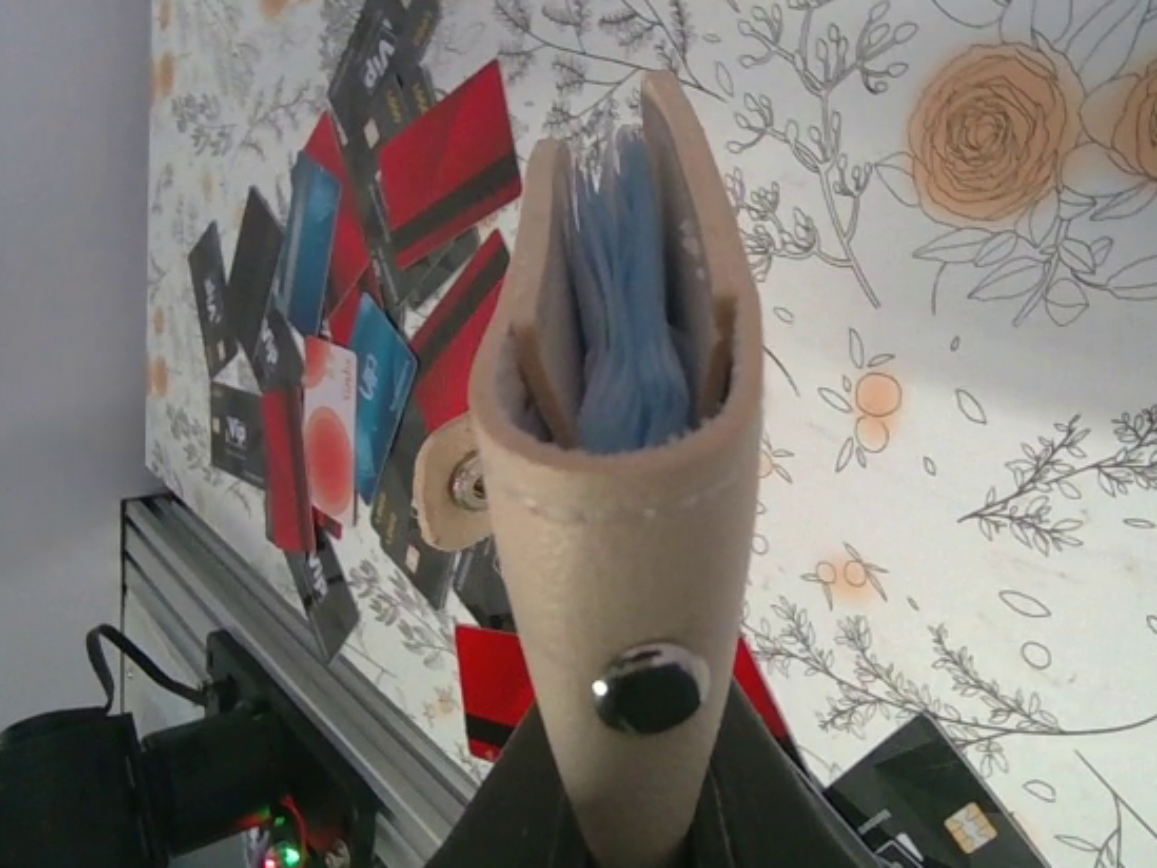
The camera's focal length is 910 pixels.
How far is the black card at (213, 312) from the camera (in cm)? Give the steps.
Real size ≈ 8.4 cm
Endpoints: (201, 236), (223, 367)
Size in pixels = √((223 − 201)² + (367 − 236)²) = 133 px
Distance from the camera = focal length × real size ÷ size in pixels = 910 × 8.4 ÷ 133 = 57.5 cm
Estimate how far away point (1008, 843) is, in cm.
20.6
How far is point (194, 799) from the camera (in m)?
0.440
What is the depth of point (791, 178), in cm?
24.0
